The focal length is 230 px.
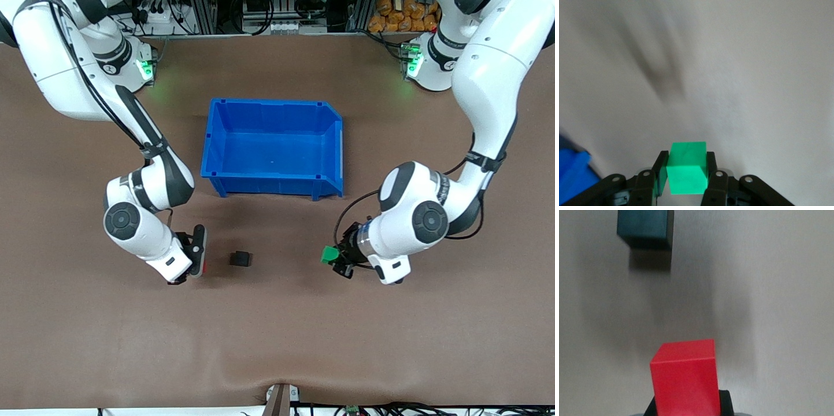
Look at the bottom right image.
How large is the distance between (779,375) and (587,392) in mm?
161

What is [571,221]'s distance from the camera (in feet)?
0.629

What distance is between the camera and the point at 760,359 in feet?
0.625

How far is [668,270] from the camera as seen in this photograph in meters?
0.190

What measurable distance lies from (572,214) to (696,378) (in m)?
0.169

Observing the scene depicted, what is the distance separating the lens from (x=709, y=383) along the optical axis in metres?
0.116

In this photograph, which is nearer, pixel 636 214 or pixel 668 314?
pixel 636 214

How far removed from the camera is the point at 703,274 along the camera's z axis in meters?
0.191

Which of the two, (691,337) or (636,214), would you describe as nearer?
(636,214)

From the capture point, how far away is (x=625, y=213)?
0.502 ft

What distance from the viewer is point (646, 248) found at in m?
0.186

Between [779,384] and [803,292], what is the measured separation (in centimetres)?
8.0

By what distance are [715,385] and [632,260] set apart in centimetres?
12.5

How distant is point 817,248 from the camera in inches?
7.49

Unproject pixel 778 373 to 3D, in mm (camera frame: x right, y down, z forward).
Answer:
(69, 51, 190)

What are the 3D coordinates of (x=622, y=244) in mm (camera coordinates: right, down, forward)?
(-60, -56, 191)

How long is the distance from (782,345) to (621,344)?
0.440 ft

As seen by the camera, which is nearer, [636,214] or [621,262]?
[636,214]

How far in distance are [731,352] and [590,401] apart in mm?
123

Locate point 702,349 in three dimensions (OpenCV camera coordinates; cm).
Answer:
(0.4, 2.1, 13.3)

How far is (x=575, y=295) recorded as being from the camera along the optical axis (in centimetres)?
19.2
